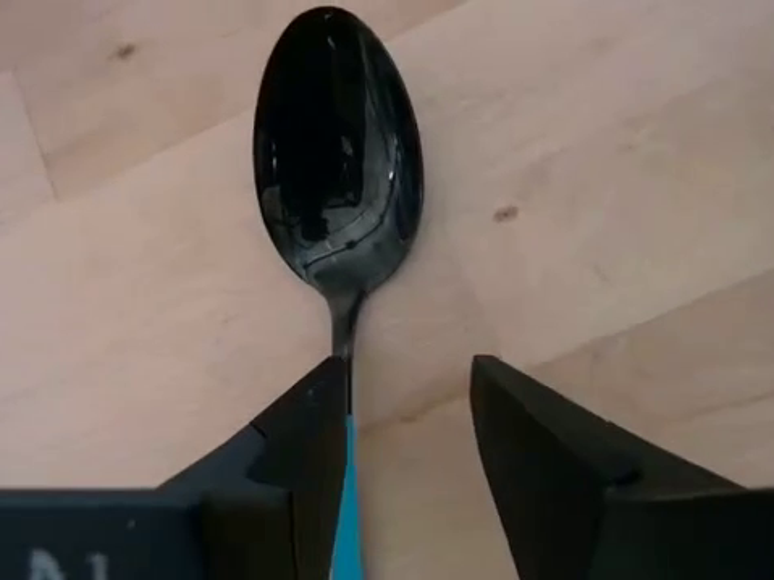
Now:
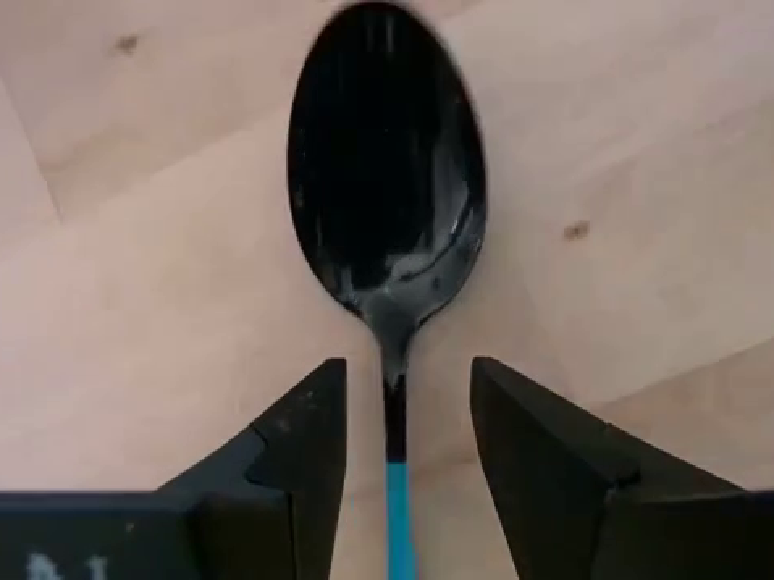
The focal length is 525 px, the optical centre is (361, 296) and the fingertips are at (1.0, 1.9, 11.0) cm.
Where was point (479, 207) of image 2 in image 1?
[417, 191]
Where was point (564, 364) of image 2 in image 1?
[498, 329]
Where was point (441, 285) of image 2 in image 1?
[384, 260]
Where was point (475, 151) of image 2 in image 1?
[413, 143]
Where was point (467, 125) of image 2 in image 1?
[404, 117]
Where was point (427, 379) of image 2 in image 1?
[374, 342]
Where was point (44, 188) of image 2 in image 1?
[44, 175]
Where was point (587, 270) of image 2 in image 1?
[516, 247]
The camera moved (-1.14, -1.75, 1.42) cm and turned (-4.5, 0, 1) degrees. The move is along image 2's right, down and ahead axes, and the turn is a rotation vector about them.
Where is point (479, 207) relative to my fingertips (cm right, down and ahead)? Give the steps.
Match in image 1: (417, 191)
Lens distortion: small
Corrected for the turn = (417, 191) rotated by (4.5, 0, -1) degrees = (416, 146)
Parallax in x = 416 - 479 = -63 px
Pixels from centre = 416 - 361 = 55 px
Depth = (focal length · move right - pixels from centre · move ahead) / parallax = (525 · (-1.14) - 55 · 1.42) / (-63) = (-598.5 - 78.1) / (-63) = -676.6 / (-63) = 10.7 cm
Right of the camera = (x - centre x) · depth / focal length = (479 - 361) · 10.7 / 525 = 2.4 cm
Down from the camera = (y - centre y) · depth / focal length = (207 - 296) · 10.7 / 525 = -1.8 cm
From the fingertips = (right, down, depth) - fingertips = (2.4, -1.8, 10.7) - (1.0, 1.9, 11.0) = (1.4, -3.7, -0.3) cm
Between the fingers? no
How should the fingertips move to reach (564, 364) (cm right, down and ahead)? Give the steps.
Match in image 1: (498, 329)
Lens distortion: small
Corrected for the turn = (498, 329) rotated by (4.5, 0, -1) degrees = (498, 285)
Parallax in y = 285 - 364 = -79 px
Pixels from centre = 285 - 296 = -11 px
Depth = (focal length · move down - pixels from centre · move ahead) / parallax = (525 · (-1.75) - (-11) · 1.42) / (-79) = (-918.75 - (-15.62)) / (-79) = -903.13 / (-79) = 11.4 cm
Right of the camera = (x - centre x) · depth / focal length = (564 - 361) · 11.4 / 525 = 4.4 cm
Down from the camera = (y - centre y) · depth / focal length = (364 - 296) · 11.4 / 525 = 1.5 cm
From the fingertips = (right, down, depth) - fingertips = (4.4, 1.5, 11.4) - (1.0, 1.9, 11.0) = (3.4, -0.4, 0.4) cm
Between the fingers? maybe
